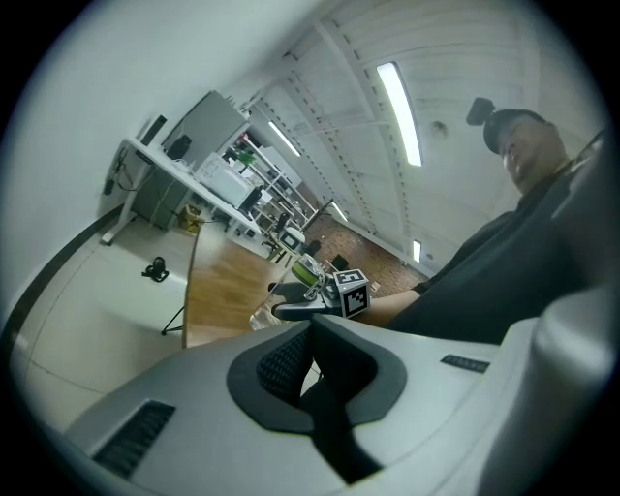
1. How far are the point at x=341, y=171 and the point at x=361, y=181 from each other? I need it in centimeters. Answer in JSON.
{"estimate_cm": 56.5}
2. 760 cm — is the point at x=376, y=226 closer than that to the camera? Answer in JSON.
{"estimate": true}
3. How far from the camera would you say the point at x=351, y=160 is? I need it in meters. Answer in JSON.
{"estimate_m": 2.931}
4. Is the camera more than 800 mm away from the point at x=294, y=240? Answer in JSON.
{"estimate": true}
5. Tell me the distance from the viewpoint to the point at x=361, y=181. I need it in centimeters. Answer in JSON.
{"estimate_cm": 338.4}
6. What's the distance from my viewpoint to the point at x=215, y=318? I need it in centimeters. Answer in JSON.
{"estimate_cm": 29.0}
